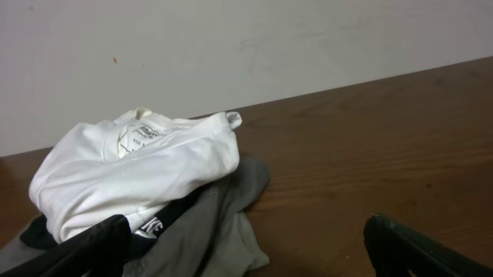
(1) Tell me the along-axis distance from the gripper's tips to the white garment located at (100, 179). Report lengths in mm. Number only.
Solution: 100
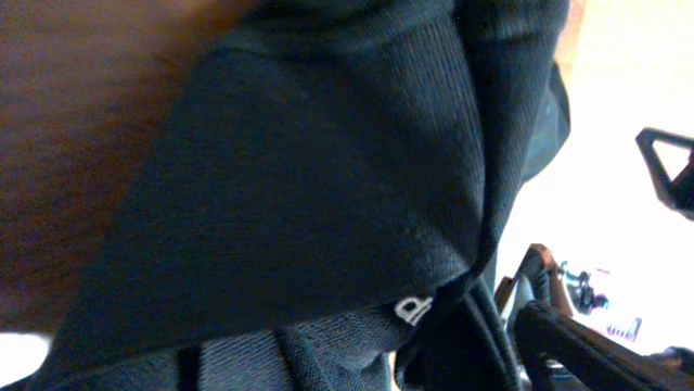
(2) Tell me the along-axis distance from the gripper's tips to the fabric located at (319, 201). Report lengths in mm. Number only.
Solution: 6
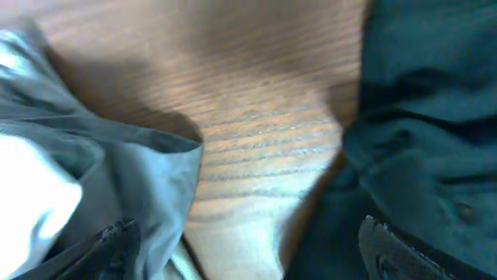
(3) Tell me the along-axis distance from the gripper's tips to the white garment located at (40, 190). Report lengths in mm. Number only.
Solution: 17
